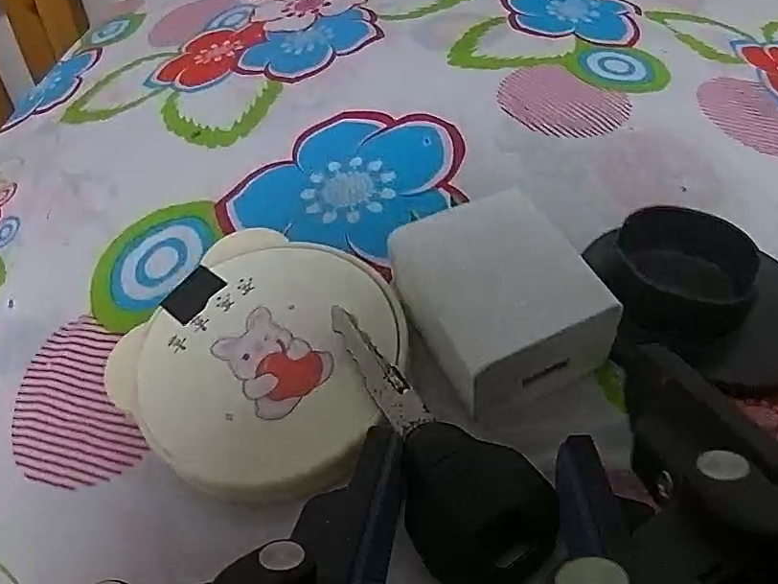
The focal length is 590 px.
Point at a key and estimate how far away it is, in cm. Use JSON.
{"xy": [478, 513], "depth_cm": 10.5}
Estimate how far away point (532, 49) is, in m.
0.253
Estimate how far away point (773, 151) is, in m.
0.206
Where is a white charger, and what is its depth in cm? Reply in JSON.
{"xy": [507, 288], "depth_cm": 13.1}
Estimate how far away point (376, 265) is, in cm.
16.7
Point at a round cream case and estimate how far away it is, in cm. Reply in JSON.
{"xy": [267, 374], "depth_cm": 13.4}
